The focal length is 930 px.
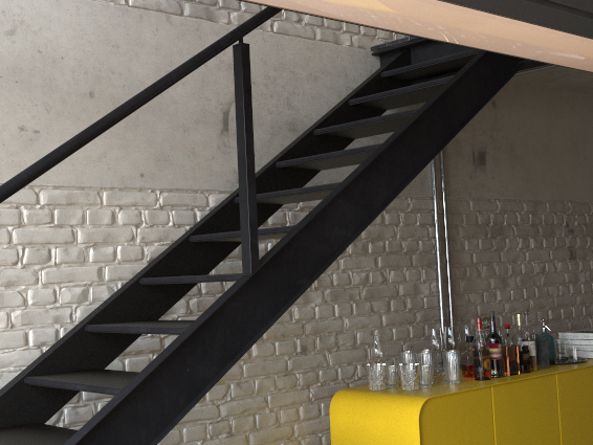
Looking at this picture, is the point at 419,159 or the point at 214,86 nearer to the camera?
the point at 419,159

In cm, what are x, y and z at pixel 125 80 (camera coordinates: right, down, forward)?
(-72, -60, 390)

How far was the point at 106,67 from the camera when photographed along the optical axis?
12.6 feet

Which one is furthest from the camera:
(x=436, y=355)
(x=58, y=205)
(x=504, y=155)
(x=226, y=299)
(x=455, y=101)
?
(x=504, y=155)

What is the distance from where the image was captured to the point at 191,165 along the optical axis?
13.5ft

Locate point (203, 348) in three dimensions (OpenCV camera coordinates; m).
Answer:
(-0.29, 0.40, 2.96)

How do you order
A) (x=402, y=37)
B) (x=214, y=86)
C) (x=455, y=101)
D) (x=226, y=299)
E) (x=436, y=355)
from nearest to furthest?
(x=226, y=299), (x=455, y=101), (x=214, y=86), (x=436, y=355), (x=402, y=37)

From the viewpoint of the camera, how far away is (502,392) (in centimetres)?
444

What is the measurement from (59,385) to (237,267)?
1310mm

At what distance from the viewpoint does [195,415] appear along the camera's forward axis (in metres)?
4.03

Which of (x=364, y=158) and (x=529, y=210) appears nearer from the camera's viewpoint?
(x=364, y=158)

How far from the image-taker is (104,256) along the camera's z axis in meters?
3.78

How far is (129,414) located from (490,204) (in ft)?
11.0

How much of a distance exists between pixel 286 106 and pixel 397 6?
3525 mm

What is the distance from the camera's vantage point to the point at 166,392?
2850mm

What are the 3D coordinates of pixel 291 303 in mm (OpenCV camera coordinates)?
(-16, 277, 3199)

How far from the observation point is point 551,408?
4707mm

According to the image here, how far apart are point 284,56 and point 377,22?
3514 millimetres

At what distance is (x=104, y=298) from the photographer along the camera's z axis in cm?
377

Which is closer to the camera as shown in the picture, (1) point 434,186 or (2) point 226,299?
(2) point 226,299

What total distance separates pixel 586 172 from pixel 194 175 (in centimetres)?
330

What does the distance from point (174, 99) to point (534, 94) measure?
112 inches

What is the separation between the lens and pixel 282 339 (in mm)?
4403
